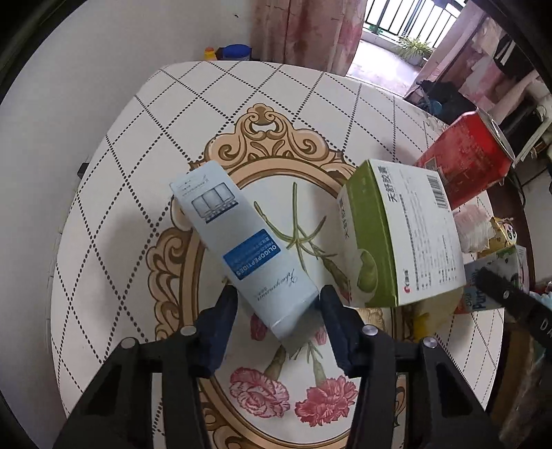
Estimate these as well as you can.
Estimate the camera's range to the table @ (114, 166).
151 millimetres
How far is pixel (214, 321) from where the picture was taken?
80 millimetres
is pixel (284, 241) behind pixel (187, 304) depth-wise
yes
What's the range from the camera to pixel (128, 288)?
124 millimetres
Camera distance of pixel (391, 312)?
140 millimetres
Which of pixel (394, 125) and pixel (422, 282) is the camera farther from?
pixel (394, 125)
